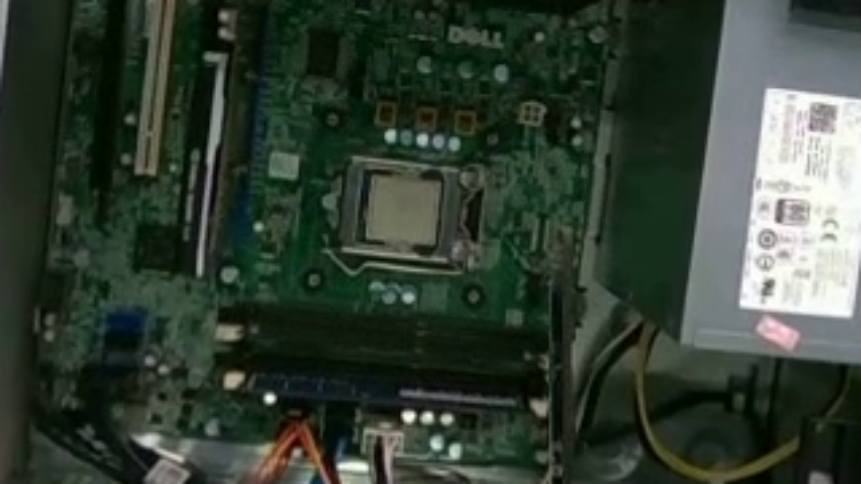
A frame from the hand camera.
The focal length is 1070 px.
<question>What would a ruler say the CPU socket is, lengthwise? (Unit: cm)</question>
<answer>~6.4 centimeters</answer>
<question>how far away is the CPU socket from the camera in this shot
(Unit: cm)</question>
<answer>~49.6 centimeters</answer>
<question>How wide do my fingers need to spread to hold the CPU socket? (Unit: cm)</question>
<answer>~4.5 centimeters</answer>
